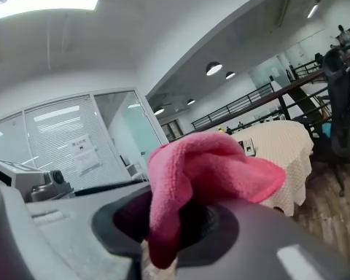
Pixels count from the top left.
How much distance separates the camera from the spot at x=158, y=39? about 71.9 inches
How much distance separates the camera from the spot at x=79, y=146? about 55.2 inches
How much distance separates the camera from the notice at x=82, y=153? about 55.3 inches
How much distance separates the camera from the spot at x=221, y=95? about 278.7 inches
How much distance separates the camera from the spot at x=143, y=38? about 80.0 inches
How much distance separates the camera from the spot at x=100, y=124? about 67.3 inches
